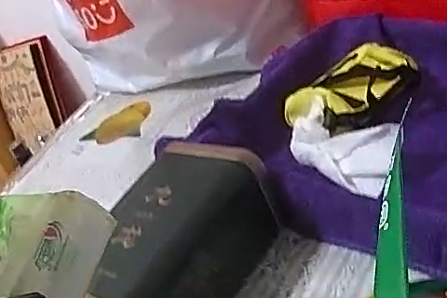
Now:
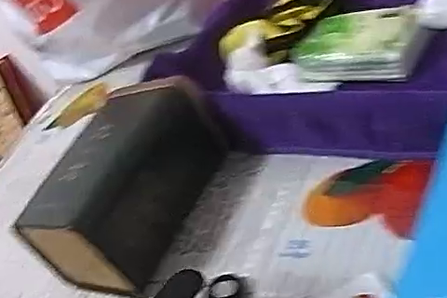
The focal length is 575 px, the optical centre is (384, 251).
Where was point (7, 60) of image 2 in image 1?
[43, 41]
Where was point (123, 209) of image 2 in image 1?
[176, 288]
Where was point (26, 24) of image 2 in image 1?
[75, 26]
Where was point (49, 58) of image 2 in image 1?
[92, 61]
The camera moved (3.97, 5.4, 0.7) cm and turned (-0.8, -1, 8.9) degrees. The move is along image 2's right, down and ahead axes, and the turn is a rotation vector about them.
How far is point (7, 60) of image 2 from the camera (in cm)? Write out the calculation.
In image 1: (43, 41)
Lens distortion: too large to triangulate
Depth by eye ~ 77.7 cm
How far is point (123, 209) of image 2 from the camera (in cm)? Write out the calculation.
In image 1: (176, 288)
Lens distortion: too large to triangulate
Depth by eye ~ 28.0 cm
